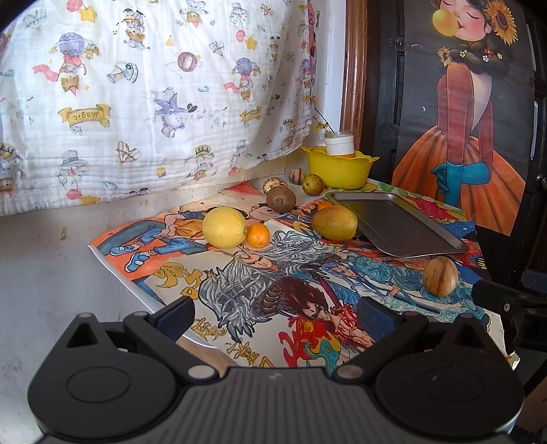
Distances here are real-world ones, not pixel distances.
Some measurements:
how far the spot at (124,74) from the spot at (256,129)
Use a full sentence.
Answer:
The vector from the spot at (124,74) to the spot at (256,129) has a length of 293 mm.
how far the spot at (445,82) from the spot at (134,157)
Use a full sentence.
Answer:
The vector from the spot at (445,82) to the spot at (134,157) has a length of 1049 mm.
how far the spot at (250,222) from the spot at (256,332)
Use a full sentence.
Answer:
The vector from the spot at (250,222) to the spot at (256,332) has a length of 265 mm.
